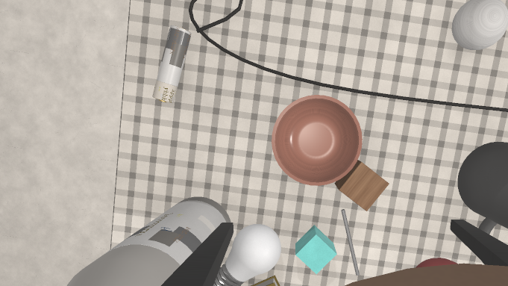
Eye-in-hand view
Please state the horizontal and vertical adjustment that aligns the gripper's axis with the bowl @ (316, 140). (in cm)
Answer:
left by 0.0 centimeters and up by 1.0 centimeters
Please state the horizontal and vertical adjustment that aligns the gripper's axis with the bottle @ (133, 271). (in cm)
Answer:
left by 10.5 centimeters and down by 3.3 centimeters
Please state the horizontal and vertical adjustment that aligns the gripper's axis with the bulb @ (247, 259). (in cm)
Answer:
left by 6.2 centimeters and down by 8.5 centimeters
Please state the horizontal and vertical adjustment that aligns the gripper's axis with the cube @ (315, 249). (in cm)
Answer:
left by 0.3 centimeters and down by 8.6 centimeters
